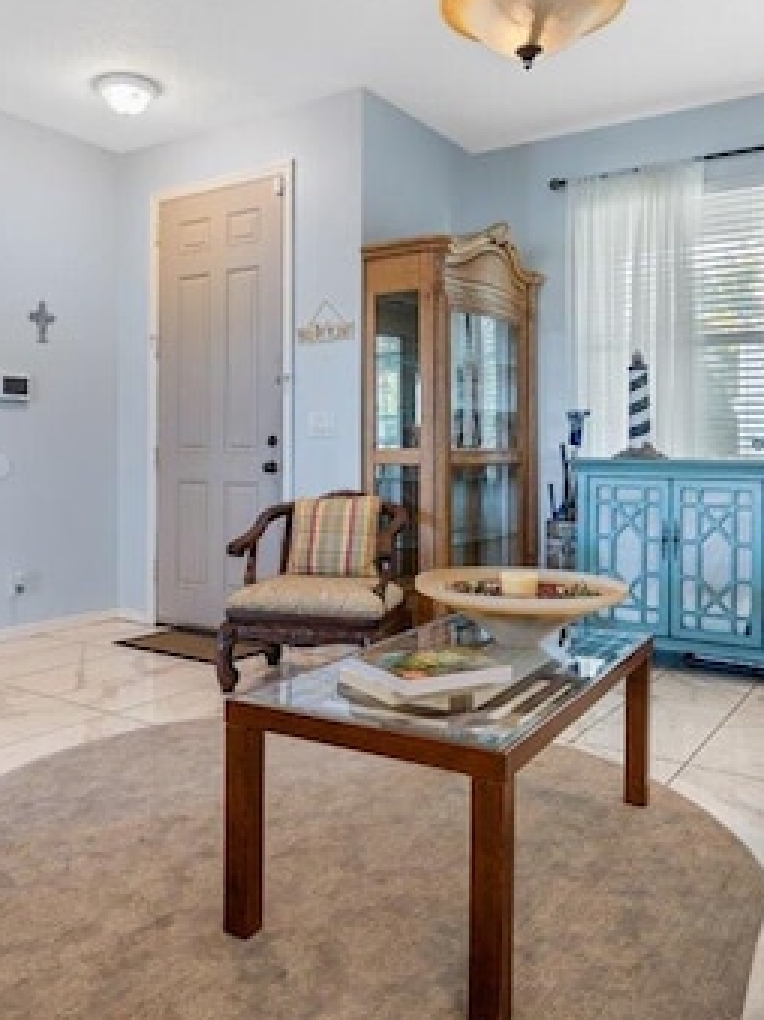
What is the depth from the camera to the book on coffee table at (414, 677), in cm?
184.3
